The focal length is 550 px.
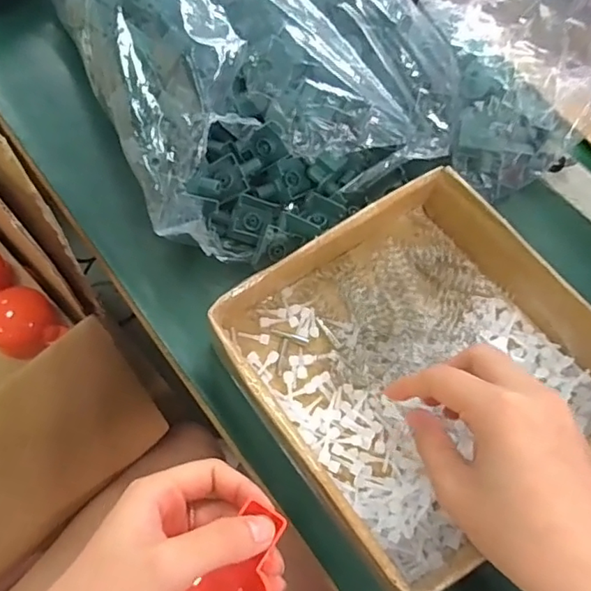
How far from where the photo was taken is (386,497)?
0.31 m

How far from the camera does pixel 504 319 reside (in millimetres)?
371

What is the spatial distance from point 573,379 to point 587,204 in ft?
0.50

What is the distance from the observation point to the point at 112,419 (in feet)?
1.62

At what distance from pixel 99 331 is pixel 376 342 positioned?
0.24 m

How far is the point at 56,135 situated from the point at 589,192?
1.340ft

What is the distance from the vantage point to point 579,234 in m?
0.42

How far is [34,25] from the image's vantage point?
18.58 inches

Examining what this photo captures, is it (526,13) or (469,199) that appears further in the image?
(526,13)

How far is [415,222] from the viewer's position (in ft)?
1.32

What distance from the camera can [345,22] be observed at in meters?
0.40

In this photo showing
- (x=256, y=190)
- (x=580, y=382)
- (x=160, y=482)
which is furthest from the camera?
(x=256, y=190)

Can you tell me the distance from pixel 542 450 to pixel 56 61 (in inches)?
18.10

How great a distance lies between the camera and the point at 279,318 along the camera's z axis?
356 mm

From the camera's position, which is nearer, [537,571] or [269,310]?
[537,571]

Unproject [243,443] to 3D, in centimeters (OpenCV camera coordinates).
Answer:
(-3.2, 9.1, 33.2)

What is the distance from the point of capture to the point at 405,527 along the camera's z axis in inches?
11.71

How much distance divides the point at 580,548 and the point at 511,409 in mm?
58

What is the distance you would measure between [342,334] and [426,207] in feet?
0.39

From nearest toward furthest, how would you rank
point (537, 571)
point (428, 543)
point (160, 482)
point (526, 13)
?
1. point (537, 571)
2. point (160, 482)
3. point (428, 543)
4. point (526, 13)

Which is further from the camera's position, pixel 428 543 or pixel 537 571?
pixel 428 543

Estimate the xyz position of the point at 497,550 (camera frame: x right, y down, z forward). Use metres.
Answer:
(0.084, 0.108, 0.237)

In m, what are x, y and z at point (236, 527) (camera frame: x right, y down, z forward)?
(-0.027, 0.104, 0.241)
